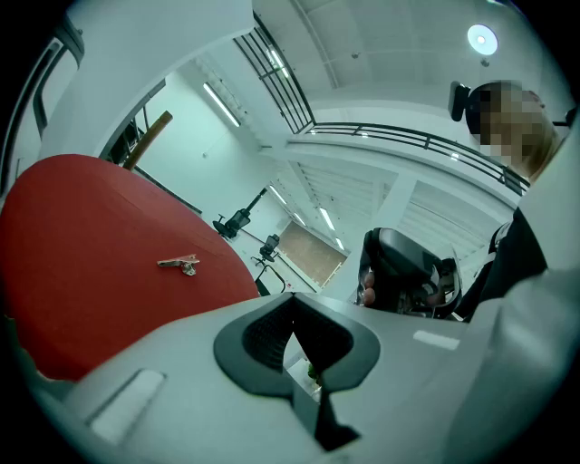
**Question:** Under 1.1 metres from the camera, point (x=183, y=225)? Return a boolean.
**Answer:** true

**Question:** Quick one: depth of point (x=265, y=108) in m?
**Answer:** Point (x=265, y=108) is at a depth of 2.15 metres.

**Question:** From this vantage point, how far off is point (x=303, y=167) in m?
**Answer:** The camera sees point (x=303, y=167) at a depth of 3.47 metres.

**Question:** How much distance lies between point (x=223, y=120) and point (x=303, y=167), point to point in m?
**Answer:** Point (x=303, y=167) lies at a distance from point (x=223, y=120) of about 2.41 metres.

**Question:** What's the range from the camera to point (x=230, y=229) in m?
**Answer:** Seen from the camera, point (x=230, y=229) lies at a depth of 3.44 metres.

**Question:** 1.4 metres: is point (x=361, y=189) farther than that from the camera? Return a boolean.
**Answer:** true

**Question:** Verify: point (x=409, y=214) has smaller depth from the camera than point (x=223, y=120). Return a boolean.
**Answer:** true

